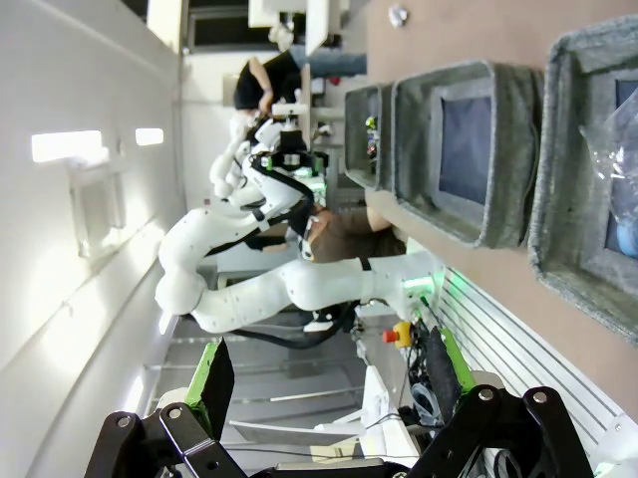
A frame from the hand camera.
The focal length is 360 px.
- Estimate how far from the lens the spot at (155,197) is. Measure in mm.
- Around 4285 millimeters.
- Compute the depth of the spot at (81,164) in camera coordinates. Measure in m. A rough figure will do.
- Around 2.41 meters.
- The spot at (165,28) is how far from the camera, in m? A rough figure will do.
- Around 4.51 meters.
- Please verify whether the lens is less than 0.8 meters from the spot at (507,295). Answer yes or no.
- Yes.
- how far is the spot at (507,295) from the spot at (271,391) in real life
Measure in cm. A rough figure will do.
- Around 386 centimeters.
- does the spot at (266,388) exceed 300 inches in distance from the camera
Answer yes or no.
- No.
